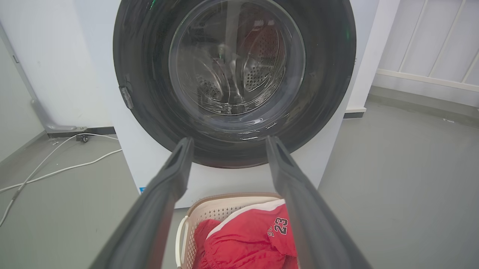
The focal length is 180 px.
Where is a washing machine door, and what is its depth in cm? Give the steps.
Location: (142, 74)
Opposite edges: (118, 84), (347, 84)
Span in pixels = 347 - 118 = 229 px
Physical span ≈ 48.3 cm
Distance = focal length × physical span / span in pixels = 180 × 48.3 / 229 = 38.0 cm
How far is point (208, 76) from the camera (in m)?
0.44
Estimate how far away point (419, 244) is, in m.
0.54
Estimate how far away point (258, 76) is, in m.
0.46
